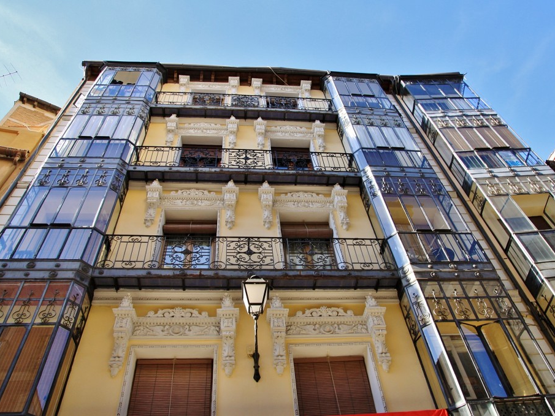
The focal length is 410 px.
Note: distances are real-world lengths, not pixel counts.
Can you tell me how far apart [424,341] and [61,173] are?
8882mm

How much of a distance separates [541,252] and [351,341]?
4476 mm

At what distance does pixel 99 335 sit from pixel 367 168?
7.37m

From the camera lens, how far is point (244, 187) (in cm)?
1099

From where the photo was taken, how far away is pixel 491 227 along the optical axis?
9858mm

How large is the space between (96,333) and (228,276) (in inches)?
99.7

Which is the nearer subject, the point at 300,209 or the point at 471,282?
the point at 471,282

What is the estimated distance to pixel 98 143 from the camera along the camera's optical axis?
11.2 m

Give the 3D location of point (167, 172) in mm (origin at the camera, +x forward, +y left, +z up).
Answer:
(10825, 2879, 934)

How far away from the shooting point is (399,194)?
996cm

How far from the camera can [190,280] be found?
26.4ft

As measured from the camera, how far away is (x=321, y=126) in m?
13.6

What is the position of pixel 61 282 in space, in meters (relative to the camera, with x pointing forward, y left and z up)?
(7.37, 3.83, -1.33)

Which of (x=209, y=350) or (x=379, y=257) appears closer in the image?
(x=209, y=350)

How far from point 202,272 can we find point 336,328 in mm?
2834

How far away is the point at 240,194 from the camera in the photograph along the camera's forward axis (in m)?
10.9

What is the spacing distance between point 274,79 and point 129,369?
42.0ft

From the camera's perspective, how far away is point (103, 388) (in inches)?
262

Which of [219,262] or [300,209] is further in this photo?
[300,209]

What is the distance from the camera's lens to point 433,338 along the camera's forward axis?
689 centimetres

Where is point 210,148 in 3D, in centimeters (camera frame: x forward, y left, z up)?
(1332, 216, 193)
